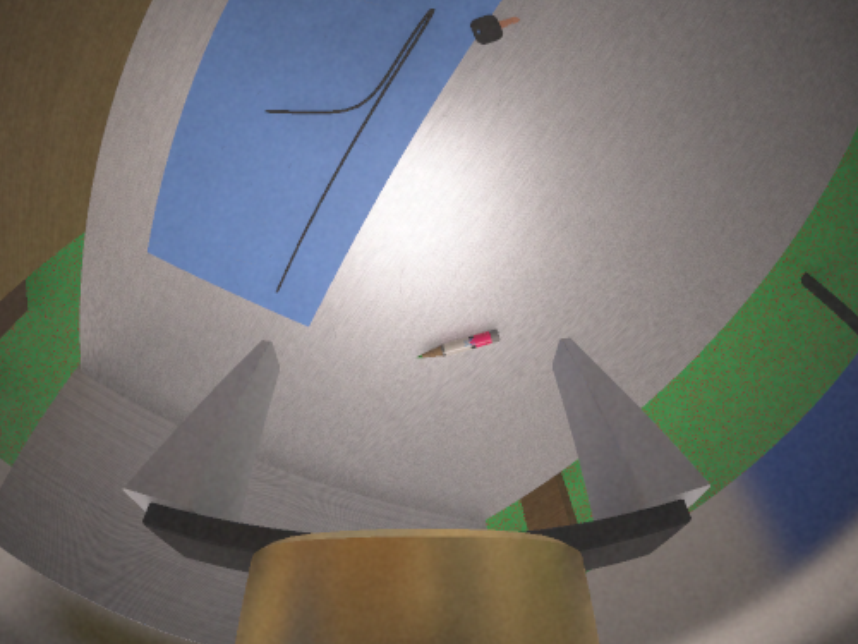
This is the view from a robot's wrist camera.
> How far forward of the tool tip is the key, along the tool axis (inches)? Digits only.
10.4
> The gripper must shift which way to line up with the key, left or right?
right
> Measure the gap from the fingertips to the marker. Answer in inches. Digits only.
13.0
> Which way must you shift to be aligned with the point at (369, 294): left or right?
left
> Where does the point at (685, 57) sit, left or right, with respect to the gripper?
right
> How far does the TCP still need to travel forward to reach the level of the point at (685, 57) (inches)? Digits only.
11.0
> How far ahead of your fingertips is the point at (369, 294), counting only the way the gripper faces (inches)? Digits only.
10.1
